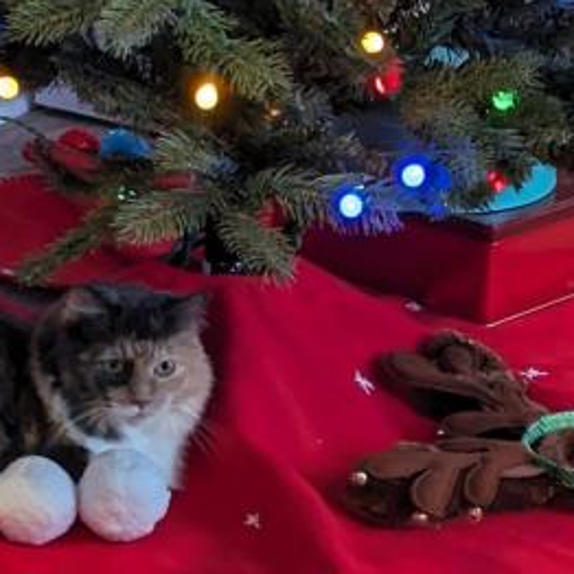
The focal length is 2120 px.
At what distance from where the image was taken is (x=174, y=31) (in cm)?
214

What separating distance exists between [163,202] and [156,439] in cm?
27

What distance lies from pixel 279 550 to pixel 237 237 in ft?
1.02

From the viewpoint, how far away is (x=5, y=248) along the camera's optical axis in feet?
9.34

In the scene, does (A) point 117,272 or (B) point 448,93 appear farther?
(A) point 117,272

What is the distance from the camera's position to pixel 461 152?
2222mm

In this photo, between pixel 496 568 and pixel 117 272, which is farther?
pixel 117 272

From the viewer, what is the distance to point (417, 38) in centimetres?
228

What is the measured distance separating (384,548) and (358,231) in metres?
0.65

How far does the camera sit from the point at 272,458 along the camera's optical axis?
7.17 feet

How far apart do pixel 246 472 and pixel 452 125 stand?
41 centimetres

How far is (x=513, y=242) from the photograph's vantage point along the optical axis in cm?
268

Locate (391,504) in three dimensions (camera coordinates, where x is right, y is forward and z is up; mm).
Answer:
(106, 2196, -222)

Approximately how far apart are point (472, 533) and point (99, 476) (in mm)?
385

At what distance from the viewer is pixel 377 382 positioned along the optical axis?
2.44 metres

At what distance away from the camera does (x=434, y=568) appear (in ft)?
6.98

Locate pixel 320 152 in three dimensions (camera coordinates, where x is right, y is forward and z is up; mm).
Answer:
(36, 2212, 140)

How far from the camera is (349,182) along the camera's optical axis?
7.09 ft

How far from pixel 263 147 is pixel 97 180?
0.18 meters

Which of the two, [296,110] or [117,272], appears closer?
[296,110]

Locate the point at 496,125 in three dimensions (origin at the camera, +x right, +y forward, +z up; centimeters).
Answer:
(23, 230, 17)
